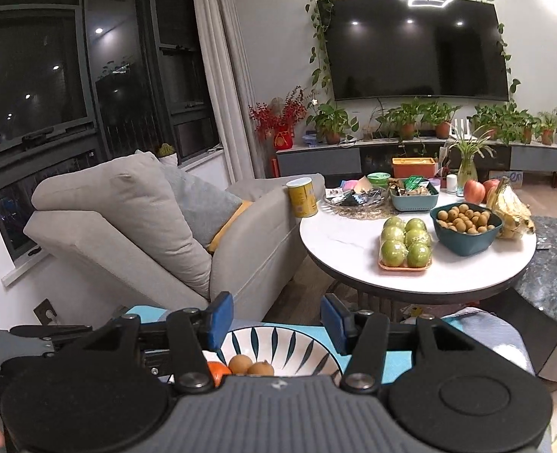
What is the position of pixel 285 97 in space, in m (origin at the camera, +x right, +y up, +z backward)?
(0.059, 1.140, -2.312)

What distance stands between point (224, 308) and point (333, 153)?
7.386 feet

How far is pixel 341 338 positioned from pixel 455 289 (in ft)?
1.777

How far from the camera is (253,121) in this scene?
237.7cm

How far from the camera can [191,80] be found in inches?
79.57

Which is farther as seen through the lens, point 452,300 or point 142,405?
point 452,300

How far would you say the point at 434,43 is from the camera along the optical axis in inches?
68.05

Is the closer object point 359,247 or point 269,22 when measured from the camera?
point 359,247

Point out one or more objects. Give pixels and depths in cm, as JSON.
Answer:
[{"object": "round white table", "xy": [350, 244], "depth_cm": 75.3}, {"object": "grey sofa", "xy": [129, 237], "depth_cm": 53.1}]

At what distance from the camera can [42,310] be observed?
2.560ft

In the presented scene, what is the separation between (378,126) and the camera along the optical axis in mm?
2156

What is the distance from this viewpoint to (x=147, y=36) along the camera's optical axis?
1.433 metres

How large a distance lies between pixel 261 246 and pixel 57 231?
57.7 cm

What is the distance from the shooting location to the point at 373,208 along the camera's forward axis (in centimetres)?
92.5

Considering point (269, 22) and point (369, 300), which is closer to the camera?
point (369, 300)

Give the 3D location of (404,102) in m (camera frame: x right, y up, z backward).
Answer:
(1.072, 1.061, -2.070)

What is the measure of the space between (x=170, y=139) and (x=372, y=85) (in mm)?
1666

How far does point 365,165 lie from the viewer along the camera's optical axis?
87.88 inches
